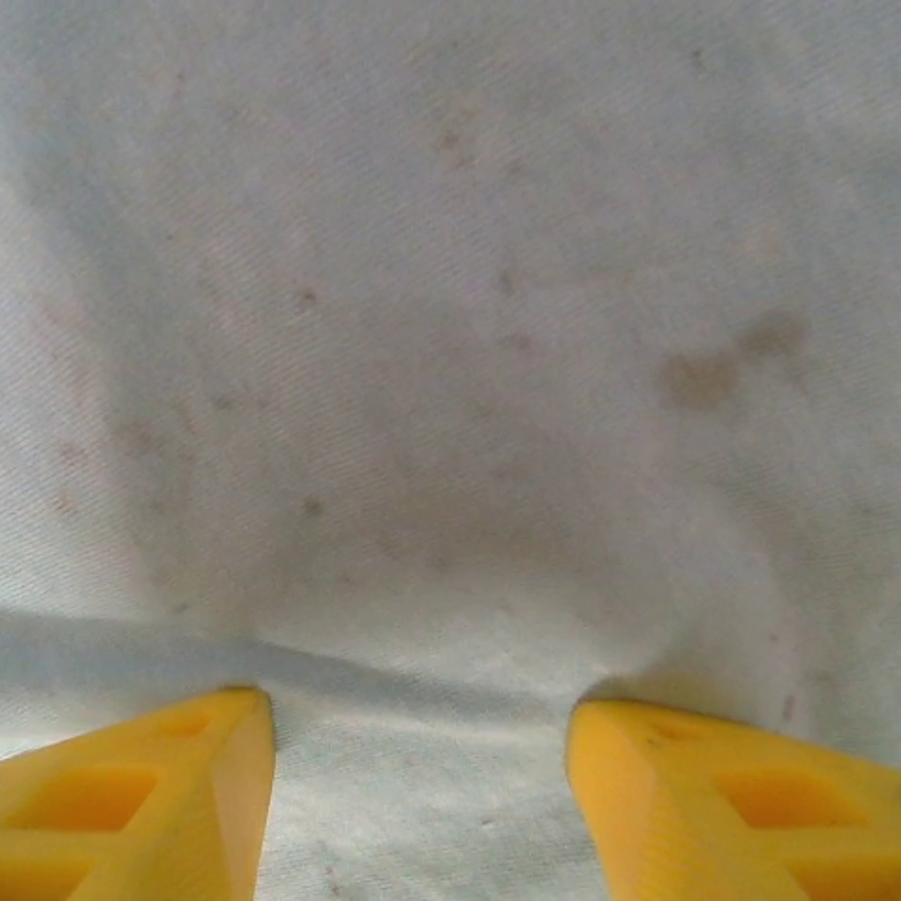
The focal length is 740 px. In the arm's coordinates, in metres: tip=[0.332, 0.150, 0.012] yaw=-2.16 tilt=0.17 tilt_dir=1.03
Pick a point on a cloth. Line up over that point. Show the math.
Cloth: pixel (442, 370)
Spot straight below the gripper: (432, 720)
Gap right in the picture: about 0.002 m
Gap up in the picture: about 0.049 m
Picture right, in the arm's axes = (cos(yaw), sin(yaw)) = (cos(-2.16), sin(-2.16)) = (-0.556, -0.831)
Picture up, in the arm's axes = (-sin(yaw), cos(yaw)) = (0.831, -0.556)
Move = gap right * picture right + gap up * picture up = 0.002 * (-0.556, -0.831) + 0.049 * (0.831, -0.556) = (0.040, -0.029) m
Target = tip + move = (0.332, 0.150) + (0.040, -0.029) = (0.372, 0.121) m
Length of the move = sqrt(0.040^2 + (-0.029)^2) = 0.049 m
Lined up to begin with (within 0.02 m)? 0.049 >= 0.02, so no
